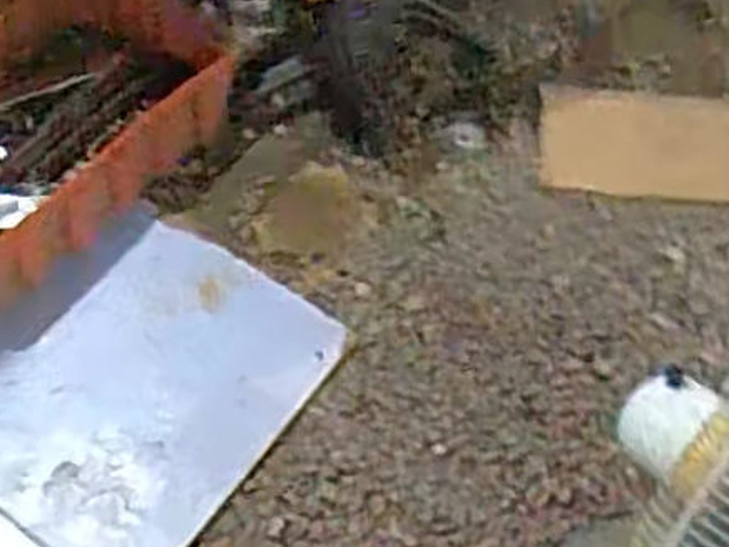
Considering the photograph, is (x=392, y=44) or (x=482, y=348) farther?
(x=392, y=44)

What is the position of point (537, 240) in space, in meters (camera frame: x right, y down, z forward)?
(0.258, -0.051, 1.642)

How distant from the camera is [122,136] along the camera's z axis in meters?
1.548

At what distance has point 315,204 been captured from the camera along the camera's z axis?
162.2 centimetres

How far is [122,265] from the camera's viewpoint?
4.940ft

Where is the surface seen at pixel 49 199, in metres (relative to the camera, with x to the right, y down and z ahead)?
(-0.450, -0.105, 1.522)

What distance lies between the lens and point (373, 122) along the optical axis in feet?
5.607

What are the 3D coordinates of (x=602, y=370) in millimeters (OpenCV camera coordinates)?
(326, 132, 1520)

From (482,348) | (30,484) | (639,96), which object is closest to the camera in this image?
(30,484)

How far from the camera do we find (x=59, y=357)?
1463 millimetres

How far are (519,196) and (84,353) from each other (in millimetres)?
698

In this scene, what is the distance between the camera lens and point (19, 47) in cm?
156.3

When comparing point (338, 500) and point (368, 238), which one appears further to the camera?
point (368, 238)

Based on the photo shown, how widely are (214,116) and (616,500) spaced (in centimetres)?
77.9

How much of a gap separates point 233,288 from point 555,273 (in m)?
0.473

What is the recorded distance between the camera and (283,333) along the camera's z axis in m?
1.488

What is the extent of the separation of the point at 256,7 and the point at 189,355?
599mm

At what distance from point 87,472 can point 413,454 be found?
42.7 centimetres

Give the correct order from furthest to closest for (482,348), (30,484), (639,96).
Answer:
(639,96) → (482,348) → (30,484)

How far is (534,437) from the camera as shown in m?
1.466

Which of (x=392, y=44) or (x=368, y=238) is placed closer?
(x=368, y=238)

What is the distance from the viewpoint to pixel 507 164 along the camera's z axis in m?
1.709

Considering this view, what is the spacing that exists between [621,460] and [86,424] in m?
0.701
